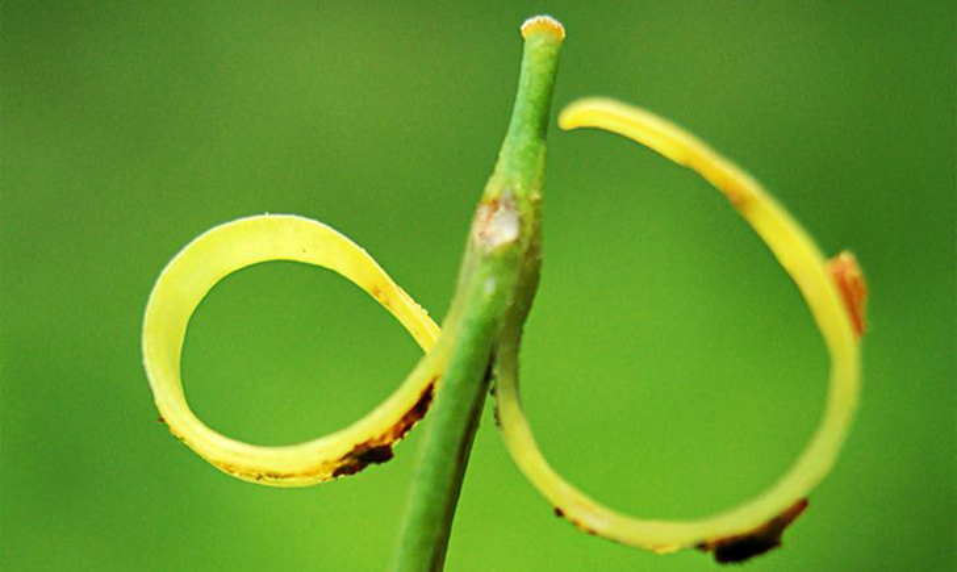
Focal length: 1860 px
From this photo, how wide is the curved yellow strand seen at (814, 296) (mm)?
14
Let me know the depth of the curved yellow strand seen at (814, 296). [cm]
6.4
